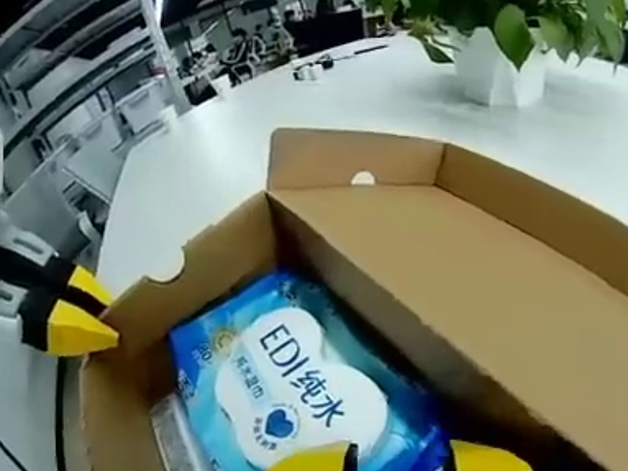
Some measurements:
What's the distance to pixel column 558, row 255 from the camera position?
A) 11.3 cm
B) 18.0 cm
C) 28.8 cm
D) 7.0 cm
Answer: B) 18.0 cm
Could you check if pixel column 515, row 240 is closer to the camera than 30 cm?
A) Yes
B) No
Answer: A) Yes
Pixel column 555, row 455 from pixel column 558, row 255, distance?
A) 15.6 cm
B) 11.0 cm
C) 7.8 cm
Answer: A) 15.6 cm
